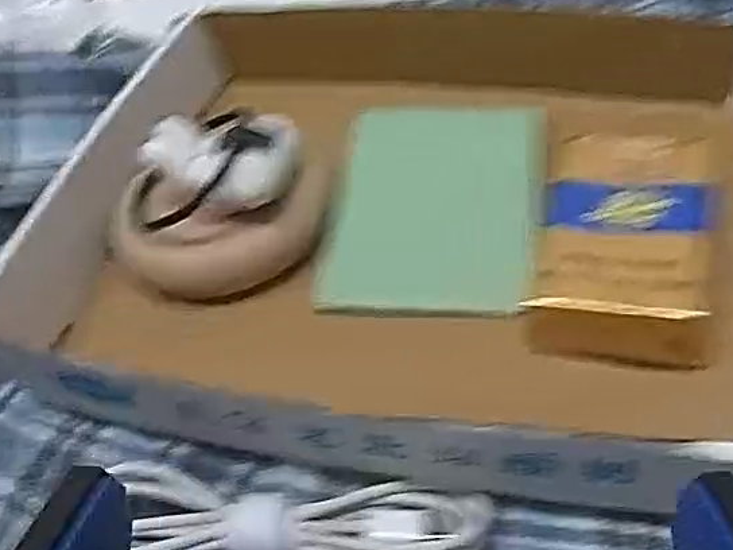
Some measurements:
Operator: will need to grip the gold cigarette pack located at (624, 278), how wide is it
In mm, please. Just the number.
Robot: 54
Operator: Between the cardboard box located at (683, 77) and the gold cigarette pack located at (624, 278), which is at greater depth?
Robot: cardboard box
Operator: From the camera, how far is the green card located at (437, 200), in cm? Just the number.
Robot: 29.1
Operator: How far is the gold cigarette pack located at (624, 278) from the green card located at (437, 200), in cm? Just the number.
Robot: 8.2
